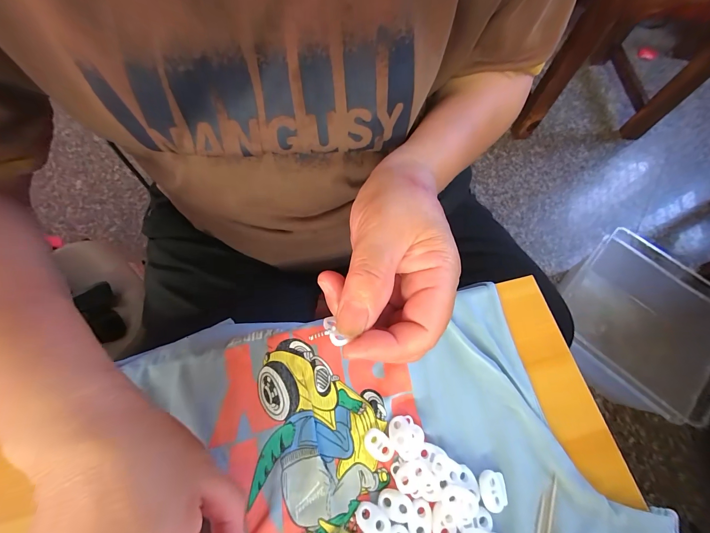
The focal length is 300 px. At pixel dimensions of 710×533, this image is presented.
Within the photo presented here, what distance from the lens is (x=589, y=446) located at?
0.223 meters

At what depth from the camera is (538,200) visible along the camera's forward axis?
0.956 m

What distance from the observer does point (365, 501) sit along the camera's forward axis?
7.76 inches

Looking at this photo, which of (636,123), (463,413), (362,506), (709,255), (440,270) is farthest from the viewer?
(636,123)

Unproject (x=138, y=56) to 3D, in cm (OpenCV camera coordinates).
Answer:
(-11.9, -11.5, 16.6)

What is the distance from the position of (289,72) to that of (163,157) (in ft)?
0.451

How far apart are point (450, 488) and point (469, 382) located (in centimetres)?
6.8

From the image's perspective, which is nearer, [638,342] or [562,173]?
[638,342]

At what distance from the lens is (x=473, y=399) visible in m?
0.220

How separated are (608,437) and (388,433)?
0.158m

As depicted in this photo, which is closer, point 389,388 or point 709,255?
point 389,388

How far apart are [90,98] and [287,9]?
0.434ft

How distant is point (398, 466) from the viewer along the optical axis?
8.03 inches

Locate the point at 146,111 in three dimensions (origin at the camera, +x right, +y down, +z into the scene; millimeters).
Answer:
(-130, -97, 189)

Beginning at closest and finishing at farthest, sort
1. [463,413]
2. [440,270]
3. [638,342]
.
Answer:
[440,270] < [463,413] < [638,342]

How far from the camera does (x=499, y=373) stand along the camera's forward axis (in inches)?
8.82

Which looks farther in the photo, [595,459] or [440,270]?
[595,459]

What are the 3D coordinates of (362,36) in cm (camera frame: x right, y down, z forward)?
(0.4, -13.4, 17.7)

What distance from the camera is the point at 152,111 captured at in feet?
0.623

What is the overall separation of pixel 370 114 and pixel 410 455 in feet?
0.758

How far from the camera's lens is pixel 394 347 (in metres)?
0.140

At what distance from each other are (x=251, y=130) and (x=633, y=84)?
1487mm

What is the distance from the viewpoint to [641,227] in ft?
3.062
